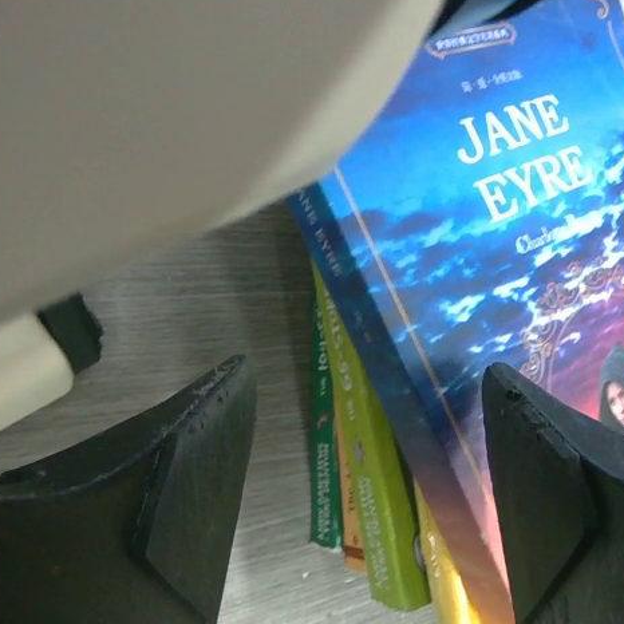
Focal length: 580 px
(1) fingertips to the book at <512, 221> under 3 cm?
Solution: No.
